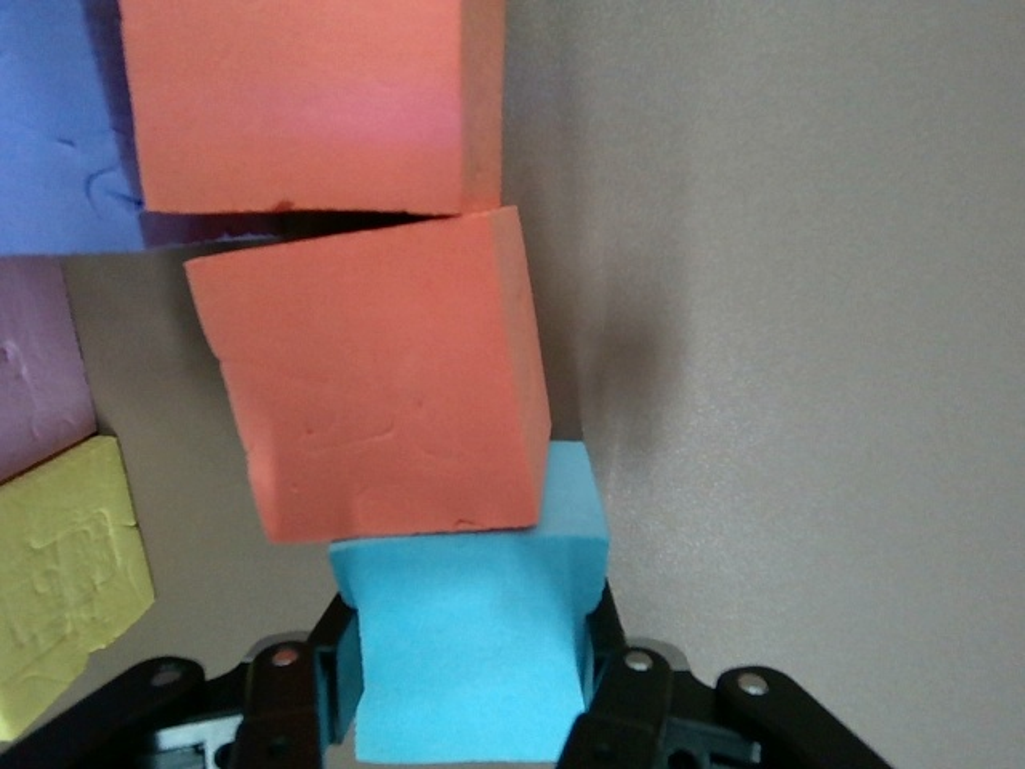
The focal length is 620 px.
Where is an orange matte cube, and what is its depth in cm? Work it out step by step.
Location: (378, 351)
Endpoints: (351, 234), (399, 534)
Size in pixels = √((399 − 351)² + (534 − 234)²) = 304 px
Actual size ≈ 5.9 cm
Depth = focal length × actual size / size in pixels = 620 × 5.9 / 304 = 12.0 cm
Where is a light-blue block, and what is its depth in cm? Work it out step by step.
Location: (474, 644)
Endpoints: (360, 627), (600, 595)
Size in pixels = √((600 − 360)² + (627 − 595)²) = 242 px
Actual size ≈ 5.4 cm
Depth = focal length × actual size / size in pixels = 620 × 5.4 / 242 = 13.8 cm
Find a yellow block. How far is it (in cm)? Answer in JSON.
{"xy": [76, 585], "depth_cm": 18.0}
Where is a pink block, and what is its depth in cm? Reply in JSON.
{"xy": [48, 415], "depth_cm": 17.5}
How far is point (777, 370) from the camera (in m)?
0.17
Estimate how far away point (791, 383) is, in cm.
16.9
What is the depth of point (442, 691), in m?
0.14
